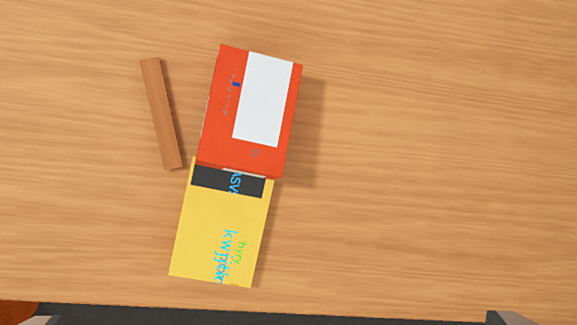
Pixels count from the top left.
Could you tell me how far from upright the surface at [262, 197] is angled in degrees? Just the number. 90
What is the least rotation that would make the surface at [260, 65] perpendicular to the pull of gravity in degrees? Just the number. 10
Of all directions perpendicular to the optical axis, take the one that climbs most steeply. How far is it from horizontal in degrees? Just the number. 12
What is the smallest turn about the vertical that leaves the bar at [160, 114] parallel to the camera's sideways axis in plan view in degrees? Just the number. 79
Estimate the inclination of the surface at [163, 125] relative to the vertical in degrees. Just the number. 90
